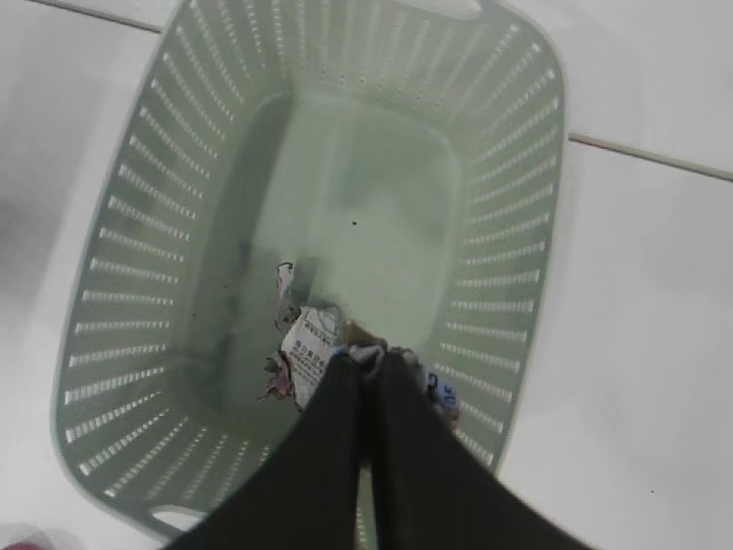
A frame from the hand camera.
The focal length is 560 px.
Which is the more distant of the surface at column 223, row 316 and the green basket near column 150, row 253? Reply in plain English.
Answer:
When the surface at column 223, row 316 and the green basket near column 150, row 253 are compared by camera distance, the farther is the surface at column 223, row 316.
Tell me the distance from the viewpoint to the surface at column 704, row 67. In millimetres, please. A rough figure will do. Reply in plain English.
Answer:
The distance from the camera to the surface at column 704, row 67 comes out to 324 millimeters.
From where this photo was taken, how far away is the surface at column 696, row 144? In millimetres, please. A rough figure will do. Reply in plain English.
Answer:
The estimated depth of the surface at column 696, row 144 from the camera is 317 millimeters.
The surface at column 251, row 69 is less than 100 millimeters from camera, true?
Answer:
no
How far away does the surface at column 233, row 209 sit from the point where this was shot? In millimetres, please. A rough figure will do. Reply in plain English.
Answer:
The distance between the lens and the surface at column 233, row 209 is 286 millimeters.
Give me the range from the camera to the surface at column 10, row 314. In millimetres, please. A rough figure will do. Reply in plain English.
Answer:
From the viewpoint of this photo, the surface at column 10, row 314 is 272 millimeters away.
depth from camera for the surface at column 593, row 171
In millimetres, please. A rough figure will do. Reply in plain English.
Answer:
In this image, the depth of the surface at column 593, row 171 is roughly 310 millimeters.
